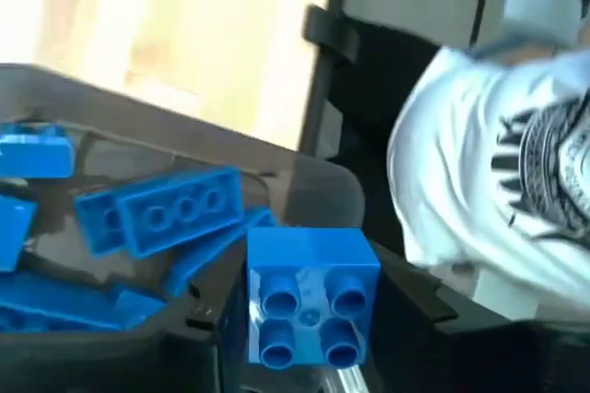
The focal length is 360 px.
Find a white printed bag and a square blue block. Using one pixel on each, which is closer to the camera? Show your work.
White printed bag: at (521, 164), depth ≈ 50.0 cm
Square blue block: at (308, 295), depth ≈ 8.6 cm
Compare the depths: 8.6 < 50.0
Answer: square blue block
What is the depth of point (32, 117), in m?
0.182
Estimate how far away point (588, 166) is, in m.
0.431
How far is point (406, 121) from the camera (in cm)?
66.1
